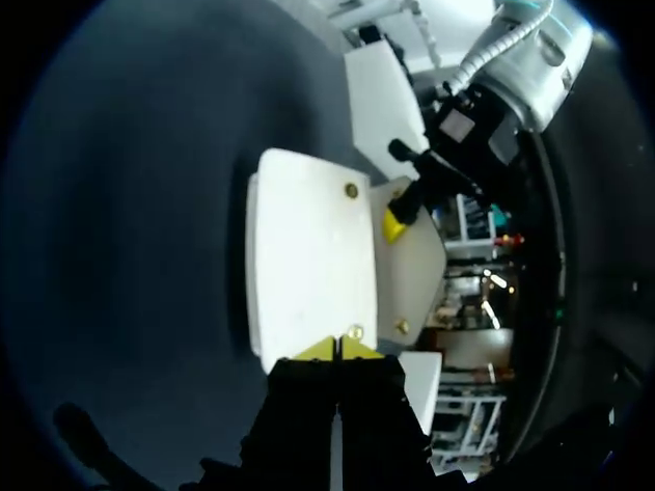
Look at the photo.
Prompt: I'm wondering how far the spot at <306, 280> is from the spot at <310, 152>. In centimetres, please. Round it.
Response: around 22 centimetres

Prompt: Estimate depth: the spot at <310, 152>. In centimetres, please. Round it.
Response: around 32 centimetres

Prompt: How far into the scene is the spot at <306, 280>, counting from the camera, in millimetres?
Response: around 182 millimetres

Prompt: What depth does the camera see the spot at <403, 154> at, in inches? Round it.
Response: around 6 inches

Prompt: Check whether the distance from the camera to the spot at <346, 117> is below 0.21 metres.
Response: no

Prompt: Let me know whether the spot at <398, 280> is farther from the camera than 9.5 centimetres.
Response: yes

